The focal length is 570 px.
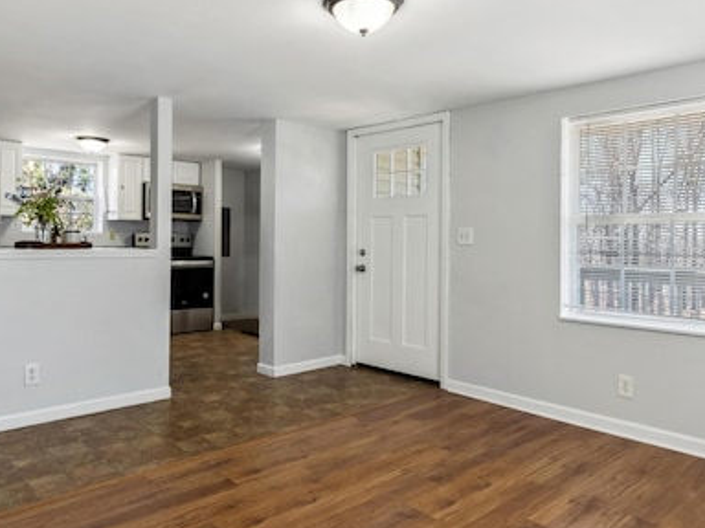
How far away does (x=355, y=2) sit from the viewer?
2201 millimetres

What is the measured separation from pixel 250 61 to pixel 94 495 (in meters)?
2.33

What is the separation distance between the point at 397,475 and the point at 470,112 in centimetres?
263

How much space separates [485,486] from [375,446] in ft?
2.29

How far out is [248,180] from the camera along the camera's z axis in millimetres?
8038

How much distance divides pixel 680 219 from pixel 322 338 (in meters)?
2.92

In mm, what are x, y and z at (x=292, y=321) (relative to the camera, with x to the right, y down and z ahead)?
(-512, 482, 4813)

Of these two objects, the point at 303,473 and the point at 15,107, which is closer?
the point at 303,473

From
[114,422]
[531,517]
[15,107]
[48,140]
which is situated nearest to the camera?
[531,517]

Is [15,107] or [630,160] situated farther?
[15,107]

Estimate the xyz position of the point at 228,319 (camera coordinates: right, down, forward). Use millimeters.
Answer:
(-1704, 755, 7741)

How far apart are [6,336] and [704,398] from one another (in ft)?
13.0

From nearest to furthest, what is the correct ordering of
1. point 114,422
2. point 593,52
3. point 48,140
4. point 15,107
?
point 593,52 → point 114,422 → point 15,107 → point 48,140

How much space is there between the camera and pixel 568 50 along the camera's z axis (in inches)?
116

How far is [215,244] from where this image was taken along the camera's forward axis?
7.17m

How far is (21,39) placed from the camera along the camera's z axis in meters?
2.75

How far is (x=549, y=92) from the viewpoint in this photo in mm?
3728

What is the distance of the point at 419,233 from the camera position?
4612 millimetres

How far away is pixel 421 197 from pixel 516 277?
3.45 ft

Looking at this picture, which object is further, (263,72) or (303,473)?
(263,72)

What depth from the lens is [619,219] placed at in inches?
138

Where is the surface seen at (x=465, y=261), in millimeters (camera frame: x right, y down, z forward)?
(834, -27, 4279)

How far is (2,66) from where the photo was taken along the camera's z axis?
10.5 feet
